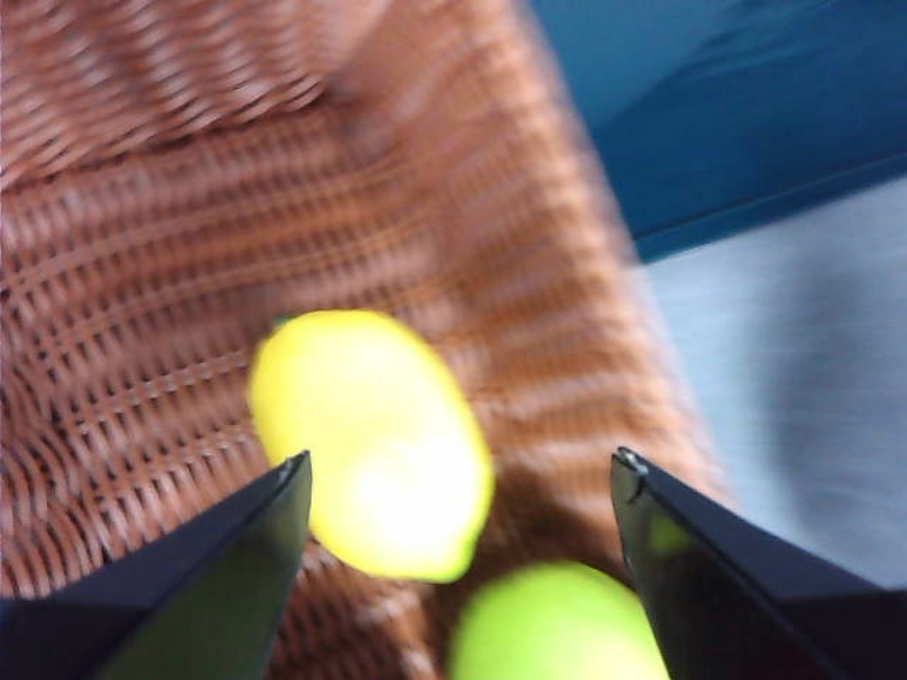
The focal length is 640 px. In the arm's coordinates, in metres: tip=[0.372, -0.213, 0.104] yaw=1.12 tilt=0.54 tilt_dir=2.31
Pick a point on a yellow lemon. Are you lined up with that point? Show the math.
Yellow lemon: at (374, 445)
Going straight down, the gripper lands at: (437, 463)
Gap right in the image ~ -0.016 m
Gap up in the image ~ 0.005 m
Image right, in the arm's axes = (cos(yaw), sin(yaw)) = (cos(1.12), sin(1.12)) = (0.436, 0.900)
Image up, in the arm's axes = (-sin(yaw), cos(yaw)) = (-0.900, 0.436)
Move = gap right * image right + gap up * image up = -0.016 * (0.436, 0.900) + 0.005 * (-0.900, 0.436) = (-0.011, -0.012) m
New position = tip + move = (0.372, -0.213) + (-0.011, -0.012) = (0.361, -0.225) m
Distance to move = sqrt((-0.011)**2 + (-0.012)**2) = 0.016 m
Lined up (within 0.02 m)? 0.016 < 0.02, so yes
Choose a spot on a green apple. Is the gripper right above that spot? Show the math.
Green apple: at (560, 625)
Going straight down, the gripper lands at: (437, 463)
Gap right in the image ~ 0.031 m
Gap up in the image ~ -0.041 m
Image right, in the arm's axes = (cos(yaw), sin(yaw)) = (cos(1.12), sin(1.12)) = (0.436, 0.900)
Image up, in the arm's axes = (-sin(yaw), cos(yaw)) = (-0.900, 0.436)
Move = gap right * image right + gap up * image up = 0.031 * (0.436, 0.900) + (-0.041) * (-0.900, 0.436) = (0.050, 0.010) m
New position = tip + move = (0.372, -0.213) + (0.050, 0.010) = (0.422, -0.203) m
Distance to move = sqrt(0.050**2 + 0.010**2) = 0.051 m
Lined up (within 0.02 m)? 0.051 >= 0.02, so no
